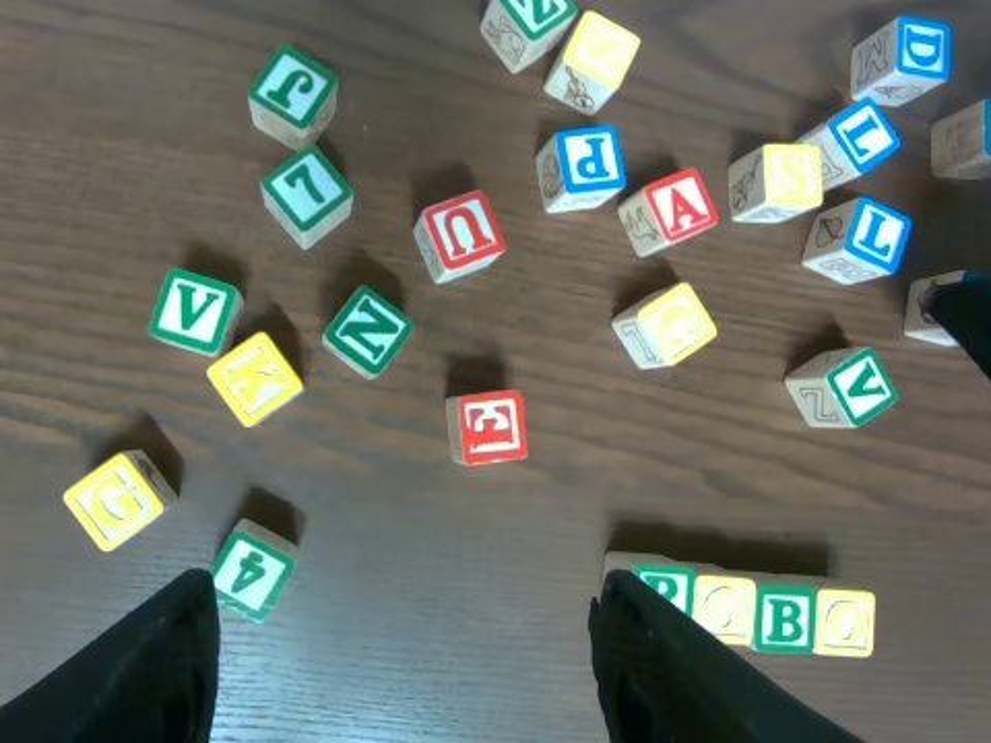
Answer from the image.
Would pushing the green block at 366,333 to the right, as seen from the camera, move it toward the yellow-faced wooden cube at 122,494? no
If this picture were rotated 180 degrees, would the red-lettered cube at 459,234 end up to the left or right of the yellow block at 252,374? left
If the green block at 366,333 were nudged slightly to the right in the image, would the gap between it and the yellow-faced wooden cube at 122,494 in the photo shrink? no
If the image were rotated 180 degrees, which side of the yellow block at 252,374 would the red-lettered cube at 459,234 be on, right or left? left
